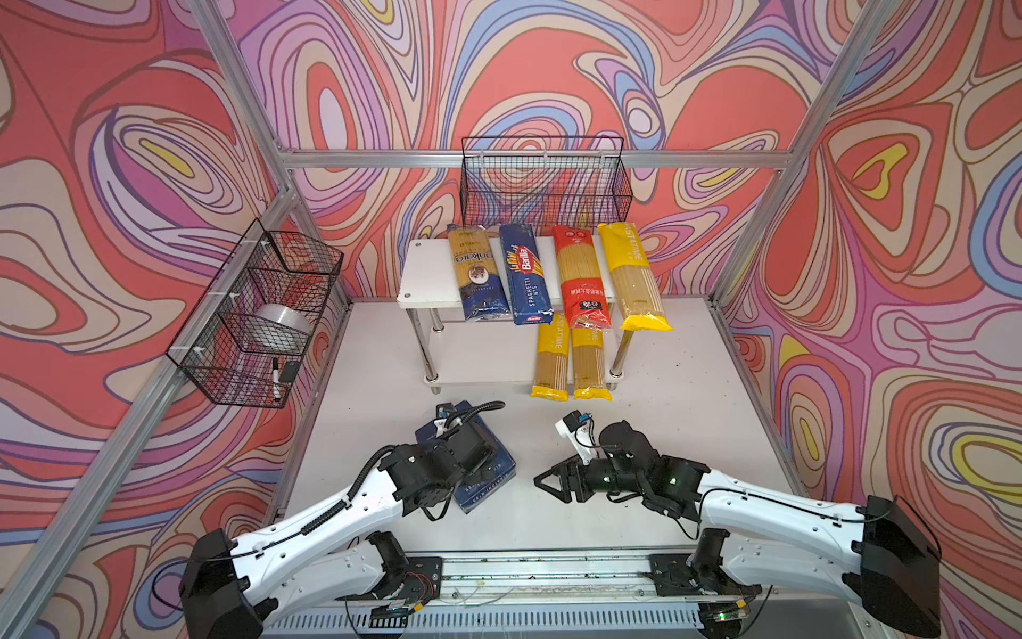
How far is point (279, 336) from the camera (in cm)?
72.8
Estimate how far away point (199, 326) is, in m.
0.67
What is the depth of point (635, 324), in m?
0.69
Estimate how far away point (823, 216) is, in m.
0.85
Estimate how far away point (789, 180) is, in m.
0.96
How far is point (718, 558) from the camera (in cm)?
64.2
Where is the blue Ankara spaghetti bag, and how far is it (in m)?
(483, 292), 0.727 m
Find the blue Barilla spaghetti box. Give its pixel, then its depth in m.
(530, 299), 0.697 m
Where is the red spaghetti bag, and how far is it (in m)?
(582, 275), 0.756 m
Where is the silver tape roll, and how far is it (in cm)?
(276, 319), 74.6 cm
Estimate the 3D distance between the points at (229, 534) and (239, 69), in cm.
90.6
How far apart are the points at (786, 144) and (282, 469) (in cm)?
142.6
